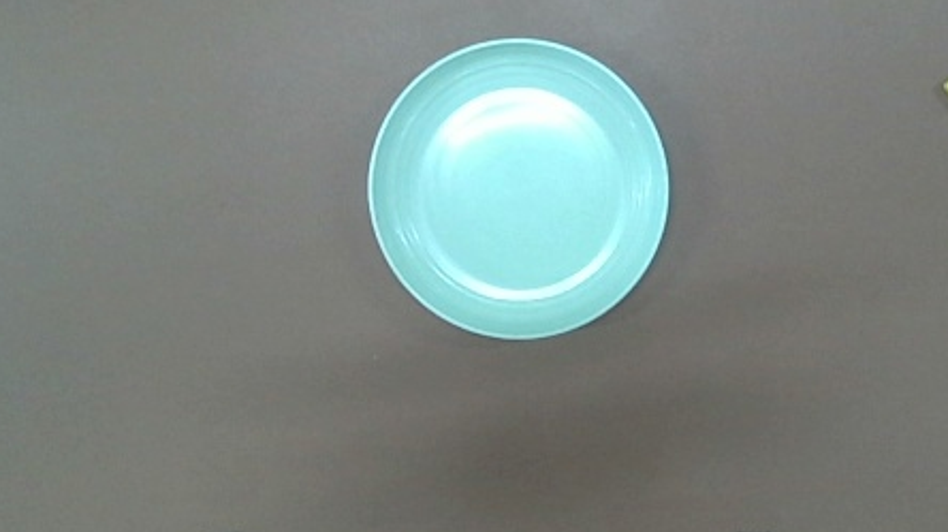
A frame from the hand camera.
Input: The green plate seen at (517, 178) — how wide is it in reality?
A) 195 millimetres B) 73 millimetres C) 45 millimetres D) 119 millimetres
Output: A
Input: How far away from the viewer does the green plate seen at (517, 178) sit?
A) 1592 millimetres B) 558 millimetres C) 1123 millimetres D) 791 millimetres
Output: B
